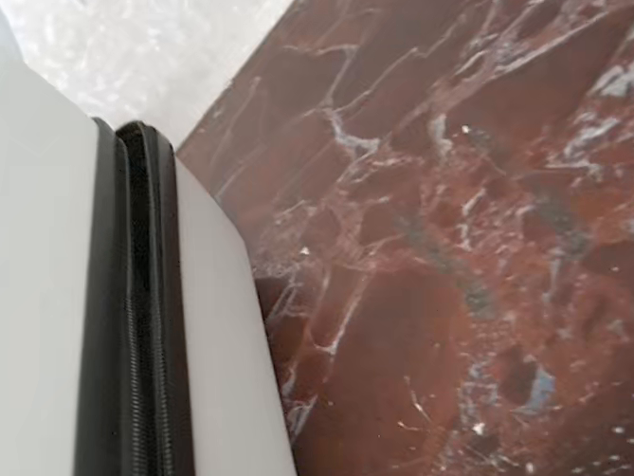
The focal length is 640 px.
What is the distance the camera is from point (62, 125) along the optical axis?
27.9 cm

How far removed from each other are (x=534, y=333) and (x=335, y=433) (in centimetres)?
9.0

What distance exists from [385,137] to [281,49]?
193 millimetres

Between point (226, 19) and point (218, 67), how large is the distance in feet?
0.127

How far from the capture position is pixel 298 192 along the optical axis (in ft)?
1.378

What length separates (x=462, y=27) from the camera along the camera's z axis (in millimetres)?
416

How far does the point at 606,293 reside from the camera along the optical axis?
25.7cm

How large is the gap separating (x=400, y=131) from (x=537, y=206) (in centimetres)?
11.2

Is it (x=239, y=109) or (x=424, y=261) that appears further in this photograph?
(x=239, y=109)

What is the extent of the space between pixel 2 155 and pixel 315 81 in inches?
11.51

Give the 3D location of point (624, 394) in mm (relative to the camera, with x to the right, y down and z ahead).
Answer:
(99, 50, 230)

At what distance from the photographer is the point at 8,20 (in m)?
0.523

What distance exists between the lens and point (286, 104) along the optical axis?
497 mm

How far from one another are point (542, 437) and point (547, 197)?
10.5cm

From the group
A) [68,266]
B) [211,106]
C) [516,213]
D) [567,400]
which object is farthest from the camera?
[211,106]

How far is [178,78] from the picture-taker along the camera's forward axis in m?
0.603

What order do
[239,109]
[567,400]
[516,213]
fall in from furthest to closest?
[239,109] > [516,213] > [567,400]

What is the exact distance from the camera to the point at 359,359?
0.996 ft

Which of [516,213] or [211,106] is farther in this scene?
[211,106]

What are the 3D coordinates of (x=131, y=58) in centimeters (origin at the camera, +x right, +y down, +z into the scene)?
(-16.9, -14.7, 57.9)

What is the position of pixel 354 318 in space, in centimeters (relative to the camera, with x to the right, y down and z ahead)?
(1.6, 3.8, 32.2)

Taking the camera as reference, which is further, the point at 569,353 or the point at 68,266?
the point at 569,353

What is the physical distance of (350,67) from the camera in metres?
0.471
